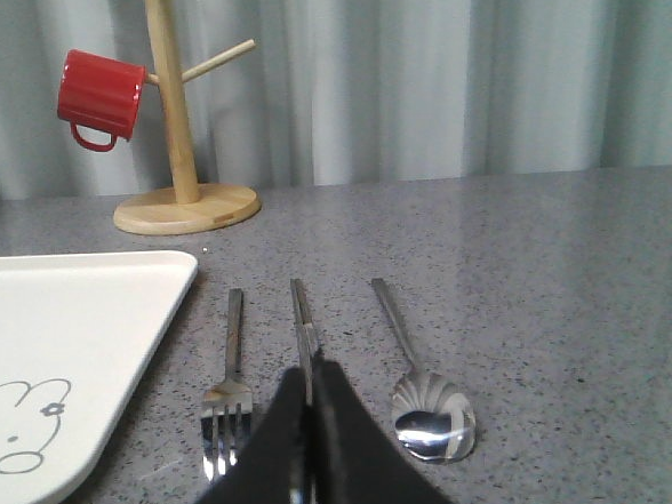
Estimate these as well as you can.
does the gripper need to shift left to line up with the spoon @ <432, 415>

no

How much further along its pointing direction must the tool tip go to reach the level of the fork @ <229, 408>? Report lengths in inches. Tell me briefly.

4.5 inches.

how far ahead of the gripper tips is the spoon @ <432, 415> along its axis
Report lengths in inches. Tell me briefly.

4.4 inches in the pointing direction.

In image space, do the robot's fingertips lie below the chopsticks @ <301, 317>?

Yes.

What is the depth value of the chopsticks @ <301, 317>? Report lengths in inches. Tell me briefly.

Roughly 14.1 inches from the viewpoint.

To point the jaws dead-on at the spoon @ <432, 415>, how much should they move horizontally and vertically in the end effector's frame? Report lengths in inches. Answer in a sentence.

Go 2.1 inches right and 3.4 inches down.

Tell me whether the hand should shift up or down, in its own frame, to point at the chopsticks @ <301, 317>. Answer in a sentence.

You'd move down.

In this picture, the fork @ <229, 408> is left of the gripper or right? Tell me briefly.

Left, judging by the image.

